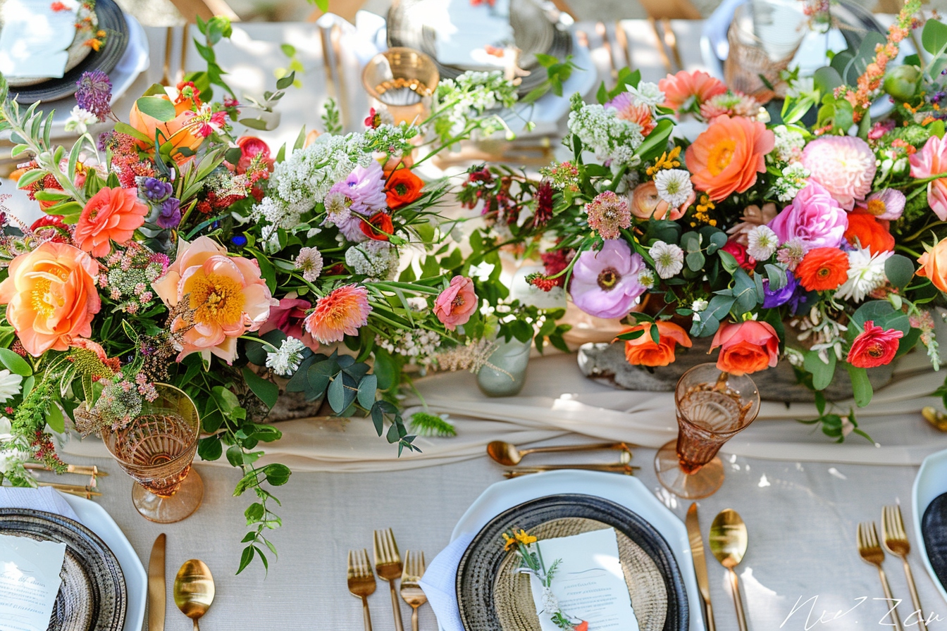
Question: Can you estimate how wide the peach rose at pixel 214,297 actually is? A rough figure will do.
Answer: 106 millimetres.

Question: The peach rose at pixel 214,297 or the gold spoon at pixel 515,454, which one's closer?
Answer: The peach rose.

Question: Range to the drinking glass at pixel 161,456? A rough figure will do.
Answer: 919 millimetres.

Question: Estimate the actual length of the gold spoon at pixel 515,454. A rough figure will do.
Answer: 160 millimetres.

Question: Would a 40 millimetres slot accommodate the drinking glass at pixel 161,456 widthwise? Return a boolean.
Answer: False

